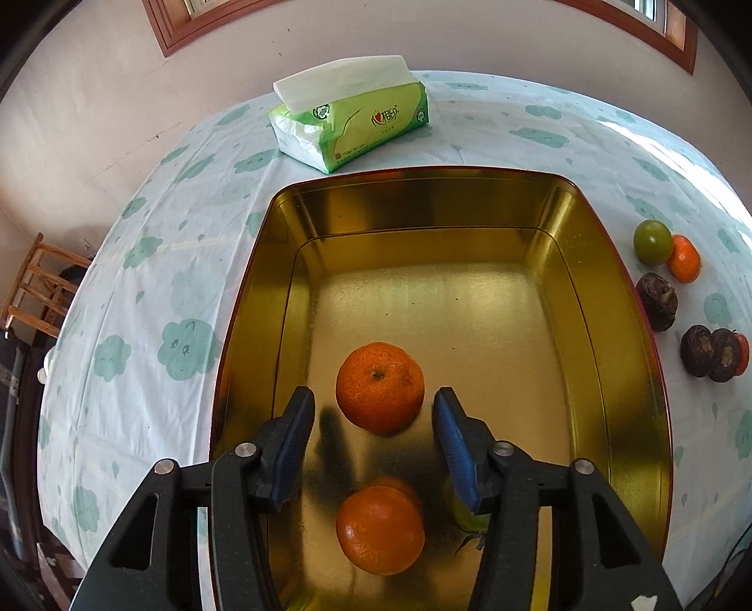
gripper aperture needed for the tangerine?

approx. 3.7 centimeters

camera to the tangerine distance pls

approx. 10.9 centimeters

